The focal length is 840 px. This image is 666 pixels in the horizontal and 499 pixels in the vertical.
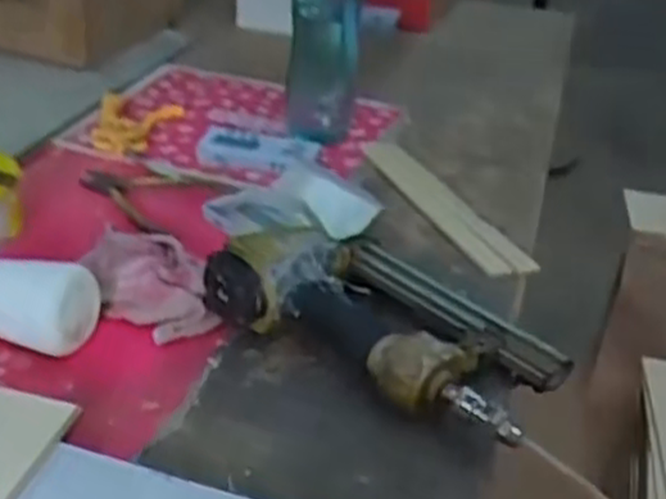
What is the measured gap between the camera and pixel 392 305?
2.122 feet

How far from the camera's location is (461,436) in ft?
1.748

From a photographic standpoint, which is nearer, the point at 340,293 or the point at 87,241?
the point at 340,293

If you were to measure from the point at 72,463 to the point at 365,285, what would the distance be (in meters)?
0.267

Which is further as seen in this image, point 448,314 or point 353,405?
point 448,314

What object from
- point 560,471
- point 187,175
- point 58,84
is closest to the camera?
point 560,471

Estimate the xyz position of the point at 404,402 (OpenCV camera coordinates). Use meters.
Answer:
(0.047, 0.099, 0.546)

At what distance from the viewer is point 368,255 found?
68.5 cm

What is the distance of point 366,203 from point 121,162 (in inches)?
10.08

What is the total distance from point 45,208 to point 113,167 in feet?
0.335

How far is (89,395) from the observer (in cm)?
55.7

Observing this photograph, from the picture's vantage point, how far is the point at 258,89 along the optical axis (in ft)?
3.461

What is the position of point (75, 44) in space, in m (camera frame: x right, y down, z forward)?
(-0.307, -0.245, 0.996)

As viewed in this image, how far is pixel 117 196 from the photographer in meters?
0.792

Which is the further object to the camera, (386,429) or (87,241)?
(87,241)

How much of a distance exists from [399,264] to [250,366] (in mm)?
151

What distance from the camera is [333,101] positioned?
3.311 feet

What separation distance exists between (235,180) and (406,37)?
2.210 ft

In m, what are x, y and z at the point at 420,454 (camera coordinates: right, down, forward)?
(0.056, 0.131, 0.539)

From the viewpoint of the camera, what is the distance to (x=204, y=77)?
1078 mm

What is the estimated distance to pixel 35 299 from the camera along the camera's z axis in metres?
0.580

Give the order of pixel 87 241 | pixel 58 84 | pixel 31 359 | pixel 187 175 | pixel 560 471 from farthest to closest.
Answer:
pixel 58 84 → pixel 187 175 → pixel 87 241 → pixel 31 359 → pixel 560 471

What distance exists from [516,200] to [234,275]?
41.6 centimetres
